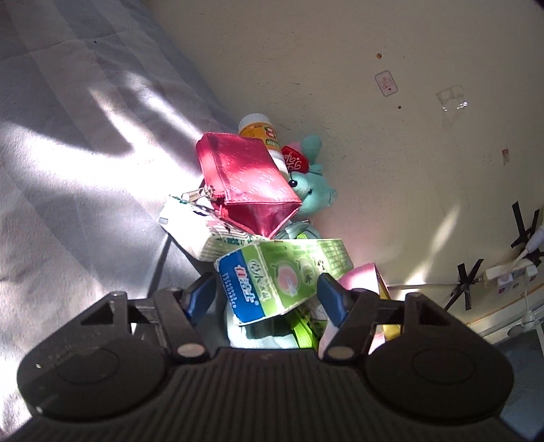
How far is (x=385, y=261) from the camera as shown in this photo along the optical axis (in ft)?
1.532

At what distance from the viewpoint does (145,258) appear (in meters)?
0.147

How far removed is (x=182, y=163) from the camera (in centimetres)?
21.3

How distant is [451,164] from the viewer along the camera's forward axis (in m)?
0.321

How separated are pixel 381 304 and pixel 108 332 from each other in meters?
0.097

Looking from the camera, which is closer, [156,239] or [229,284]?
[229,284]

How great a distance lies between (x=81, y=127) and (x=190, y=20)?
0.842ft

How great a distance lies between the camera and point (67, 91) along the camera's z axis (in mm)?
125

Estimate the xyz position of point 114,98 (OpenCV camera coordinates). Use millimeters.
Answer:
(-125, -99, 165)

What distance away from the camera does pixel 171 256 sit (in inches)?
6.55

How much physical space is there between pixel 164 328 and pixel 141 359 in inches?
0.67

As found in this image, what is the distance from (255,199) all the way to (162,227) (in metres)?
0.071

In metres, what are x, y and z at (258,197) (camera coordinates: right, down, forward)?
(-0.005, -0.017, 0.192)

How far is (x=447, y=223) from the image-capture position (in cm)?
38.5

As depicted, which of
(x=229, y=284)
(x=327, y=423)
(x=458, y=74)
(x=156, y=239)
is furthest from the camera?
(x=458, y=74)

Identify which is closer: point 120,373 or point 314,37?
point 120,373

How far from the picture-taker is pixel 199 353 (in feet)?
0.199

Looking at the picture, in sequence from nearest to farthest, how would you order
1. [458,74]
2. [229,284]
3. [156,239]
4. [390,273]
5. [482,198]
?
[229,284] → [156,239] → [458,74] → [482,198] → [390,273]

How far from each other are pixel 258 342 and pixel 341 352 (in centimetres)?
11.8

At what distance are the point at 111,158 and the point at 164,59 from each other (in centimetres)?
18.3

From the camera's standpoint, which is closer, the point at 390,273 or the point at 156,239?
the point at 156,239

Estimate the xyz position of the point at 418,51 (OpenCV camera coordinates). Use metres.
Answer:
(0.205, -0.224, 0.237)

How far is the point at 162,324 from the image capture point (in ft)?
0.236
